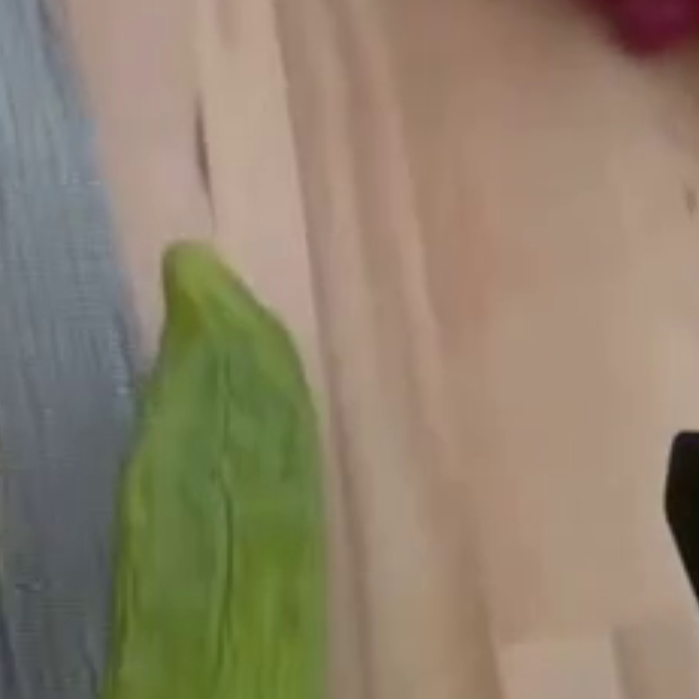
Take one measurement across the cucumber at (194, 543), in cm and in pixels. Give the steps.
Actual span ≈ 3.6 cm
Edges: (118, 539), (321, 551)
Span in the image = √((321 − 118)² + (551 − 539)²) = 203 px
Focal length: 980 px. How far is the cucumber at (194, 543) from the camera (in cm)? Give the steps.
Distance = focal length × actual span / span in the image = 980 × 3.6 / 203 = 17.4 cm
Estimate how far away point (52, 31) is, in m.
0.256
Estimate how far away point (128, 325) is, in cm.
22.3
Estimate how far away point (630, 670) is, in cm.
18.4
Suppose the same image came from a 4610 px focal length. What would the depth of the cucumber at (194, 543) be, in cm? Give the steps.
Distance = focal length × actual span / span in the image = 4610 × 3.6 / 203 = 81.8 cm
